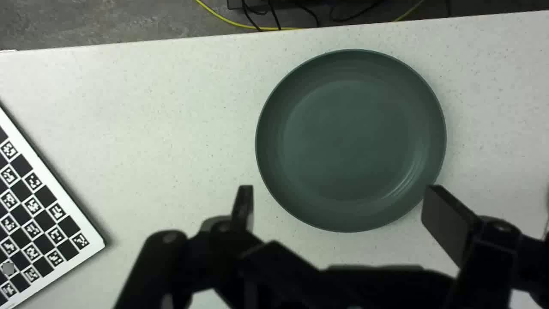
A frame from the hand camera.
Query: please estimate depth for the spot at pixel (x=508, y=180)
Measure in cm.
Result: 45.0
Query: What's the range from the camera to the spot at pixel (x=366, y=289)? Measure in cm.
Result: 8.8
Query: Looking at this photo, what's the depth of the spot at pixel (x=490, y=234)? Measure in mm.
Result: 110
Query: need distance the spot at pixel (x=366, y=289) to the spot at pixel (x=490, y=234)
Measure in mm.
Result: 55
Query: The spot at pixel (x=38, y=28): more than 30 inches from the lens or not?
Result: yes
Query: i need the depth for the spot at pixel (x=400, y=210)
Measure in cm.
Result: 45.3
